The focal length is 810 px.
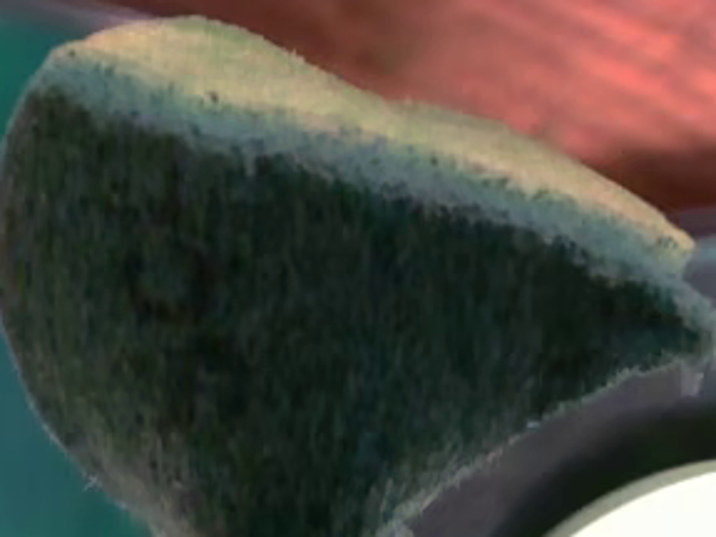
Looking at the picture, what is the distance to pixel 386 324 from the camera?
8.2 centimetres

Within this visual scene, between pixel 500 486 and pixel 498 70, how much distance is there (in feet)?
0.422

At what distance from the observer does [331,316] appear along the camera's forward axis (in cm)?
8.0

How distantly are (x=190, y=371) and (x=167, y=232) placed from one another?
14mm

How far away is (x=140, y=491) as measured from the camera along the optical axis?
0.086 m

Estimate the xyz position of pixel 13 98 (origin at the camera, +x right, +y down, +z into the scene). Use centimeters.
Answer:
(-9.4, -4.7, 21.5)

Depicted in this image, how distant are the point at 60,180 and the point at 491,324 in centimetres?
4.8

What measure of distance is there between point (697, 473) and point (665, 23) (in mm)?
140

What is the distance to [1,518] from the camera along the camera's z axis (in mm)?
248

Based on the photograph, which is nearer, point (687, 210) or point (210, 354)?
point (210, 354)

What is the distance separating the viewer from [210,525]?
0.083 metres

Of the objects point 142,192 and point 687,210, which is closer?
point 142,192

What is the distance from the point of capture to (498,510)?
266mm

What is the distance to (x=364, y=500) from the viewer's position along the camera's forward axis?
0.083 metres

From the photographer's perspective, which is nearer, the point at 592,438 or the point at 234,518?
the point at 234,518

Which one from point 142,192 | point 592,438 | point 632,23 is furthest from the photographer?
point 592,438

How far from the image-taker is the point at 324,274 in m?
0.079

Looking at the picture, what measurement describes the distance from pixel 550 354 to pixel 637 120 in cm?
17.0

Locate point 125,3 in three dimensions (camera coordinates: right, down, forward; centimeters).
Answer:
(-6.2, -7.1, 21.5)

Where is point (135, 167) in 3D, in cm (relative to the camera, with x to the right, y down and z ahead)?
(-2.2, -1.0, 7.9)

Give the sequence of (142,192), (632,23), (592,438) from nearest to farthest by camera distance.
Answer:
(142,192) < (632,23) < (592,438)

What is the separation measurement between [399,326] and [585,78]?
0.174m

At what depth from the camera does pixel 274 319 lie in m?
0.079
